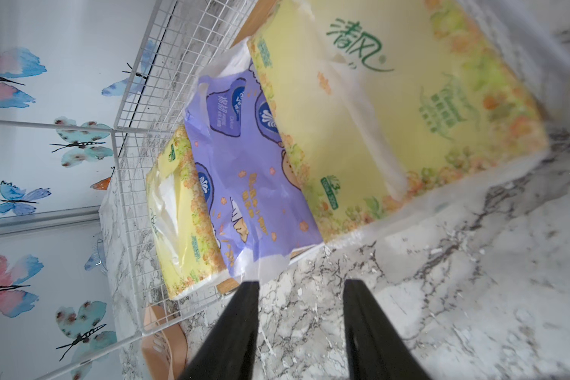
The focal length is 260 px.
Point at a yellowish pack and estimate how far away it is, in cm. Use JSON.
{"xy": [405, 114], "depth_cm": 9.5}
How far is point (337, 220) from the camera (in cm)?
12.0
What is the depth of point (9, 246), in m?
0.585
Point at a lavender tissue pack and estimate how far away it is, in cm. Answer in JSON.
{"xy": [263, 223], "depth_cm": 12.9}
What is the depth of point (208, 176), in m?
0.201
